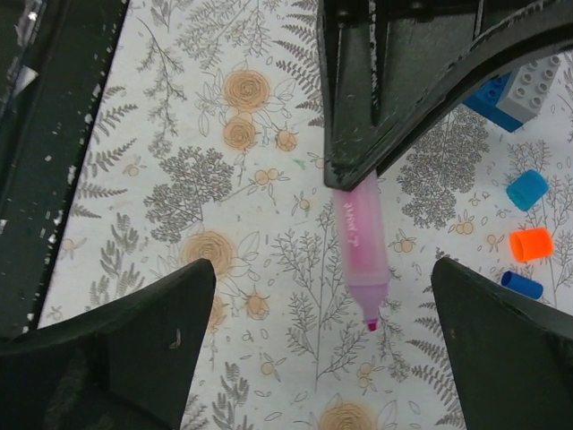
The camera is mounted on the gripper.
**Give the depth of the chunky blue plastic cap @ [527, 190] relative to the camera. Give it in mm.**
327 millimeters

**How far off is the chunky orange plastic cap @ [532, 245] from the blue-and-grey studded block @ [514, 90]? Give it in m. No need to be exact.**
0.14 meters

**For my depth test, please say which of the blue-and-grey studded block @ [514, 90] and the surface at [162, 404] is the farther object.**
the blue-and-grey studded block @ [514, 90]

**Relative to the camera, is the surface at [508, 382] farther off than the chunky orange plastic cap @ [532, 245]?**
nope

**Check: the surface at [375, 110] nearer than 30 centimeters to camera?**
yep

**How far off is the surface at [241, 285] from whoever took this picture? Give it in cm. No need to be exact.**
31 centimeters

